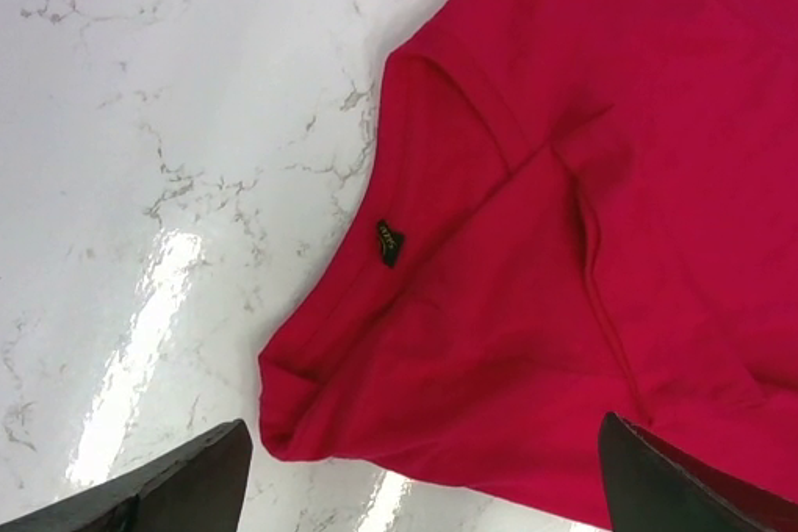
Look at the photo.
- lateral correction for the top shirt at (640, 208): right
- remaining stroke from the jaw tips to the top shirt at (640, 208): 17.4 cm
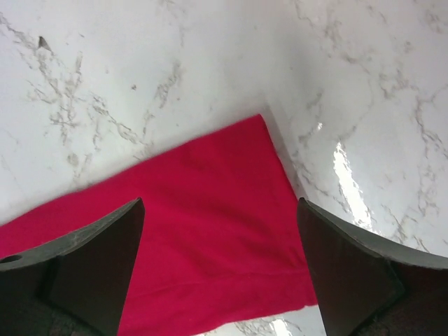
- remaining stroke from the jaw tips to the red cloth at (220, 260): 1.3 cm
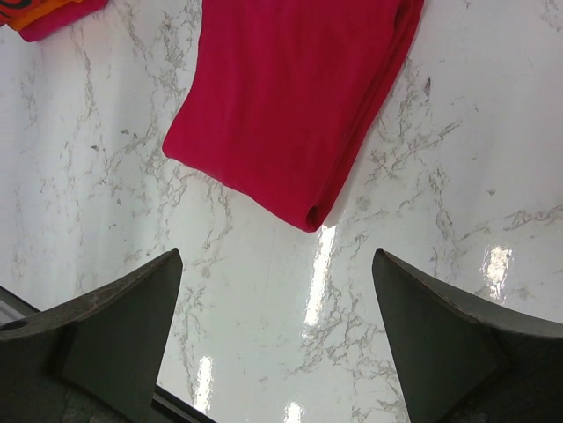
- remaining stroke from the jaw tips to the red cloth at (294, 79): 19.2 cm
